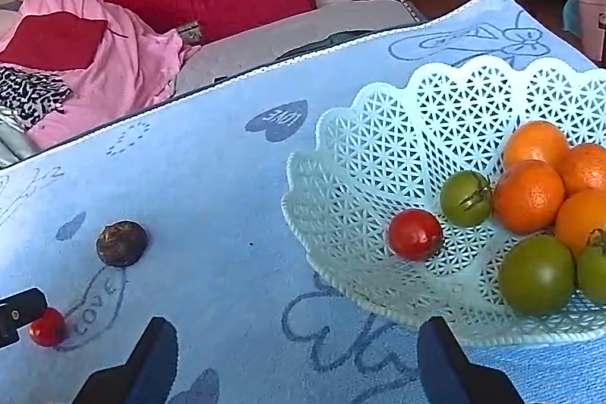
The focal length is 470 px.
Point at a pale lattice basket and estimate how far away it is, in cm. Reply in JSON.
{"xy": [384, 154], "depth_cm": 27.9}
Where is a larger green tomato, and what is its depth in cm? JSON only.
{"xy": [536, 281], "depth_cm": 17.2}
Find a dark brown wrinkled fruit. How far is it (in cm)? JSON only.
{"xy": [123, 243], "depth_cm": 32.5}
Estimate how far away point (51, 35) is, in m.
1.706
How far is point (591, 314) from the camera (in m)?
0.162
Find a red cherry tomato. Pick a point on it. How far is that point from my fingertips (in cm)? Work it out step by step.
Where the fingertips would meet: pixel (296, 337), depth ≈ 12.9 cm
Red cherry tomato: pixel (414, 233), depth ≈ 22.5 cm
Forward = object depth - fingertip depth = 22.5 - 12.9 = 9.6 cm
Right of the fingertips ≈ 5.9 cm
Down from the fingertips ≈ -2.4 cm
Straight-line distance = √(forward² + right² + down²) = √(9.6² + 5.9² + (-2.4)²) = 11.5 cm
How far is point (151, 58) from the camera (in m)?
1.989
